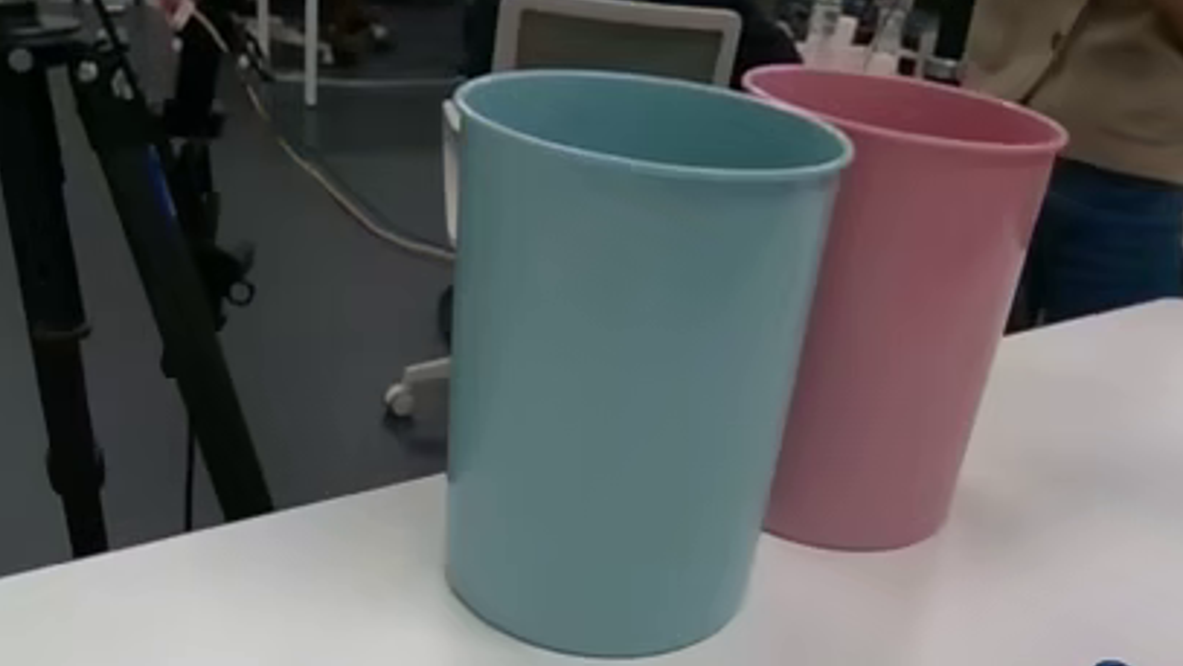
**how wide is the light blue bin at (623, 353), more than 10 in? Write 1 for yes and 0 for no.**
0

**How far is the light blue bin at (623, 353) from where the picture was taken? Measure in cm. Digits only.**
40.2

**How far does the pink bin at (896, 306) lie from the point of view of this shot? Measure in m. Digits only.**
0.514

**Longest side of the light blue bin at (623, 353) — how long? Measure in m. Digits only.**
0.252

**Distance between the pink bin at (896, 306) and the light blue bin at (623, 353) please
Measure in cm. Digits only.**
16.5

